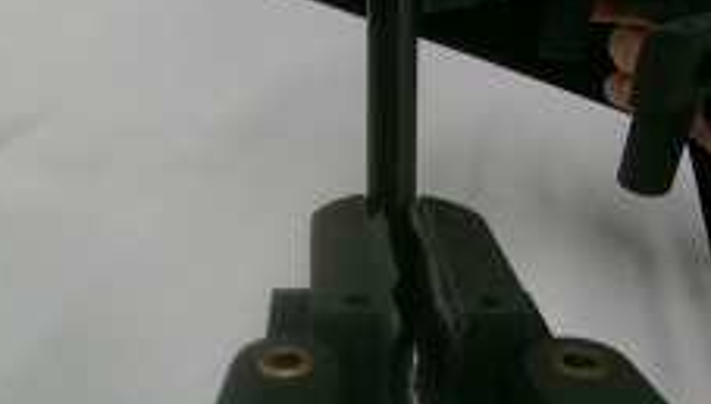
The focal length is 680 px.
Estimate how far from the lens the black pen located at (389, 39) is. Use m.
About 0.084 meters.

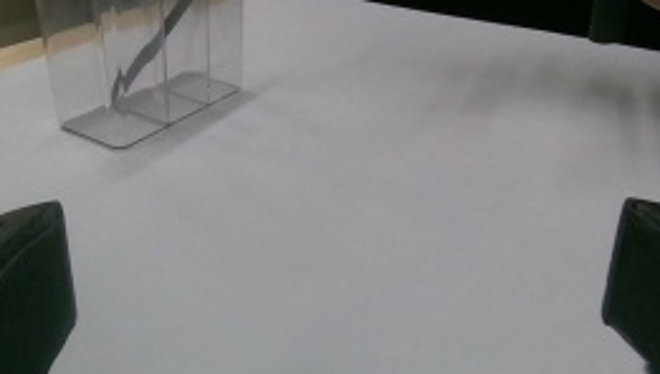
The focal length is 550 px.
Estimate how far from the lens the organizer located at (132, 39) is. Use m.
About 0.297 meters.

